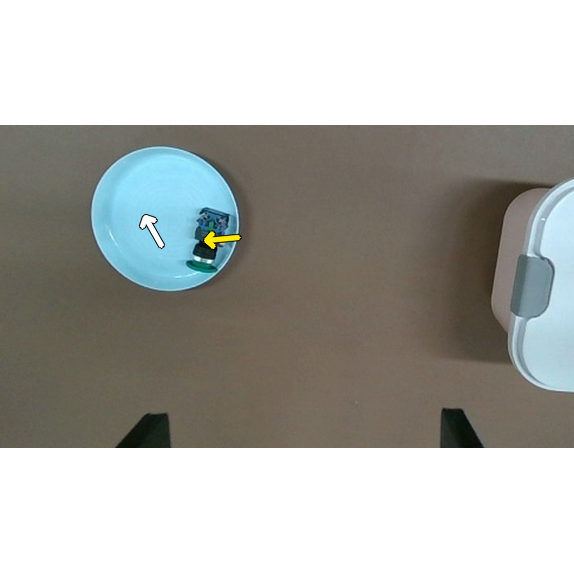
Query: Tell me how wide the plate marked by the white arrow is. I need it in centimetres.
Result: 18.7 centimeters
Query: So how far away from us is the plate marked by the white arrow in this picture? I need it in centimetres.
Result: 59.5 centimeters
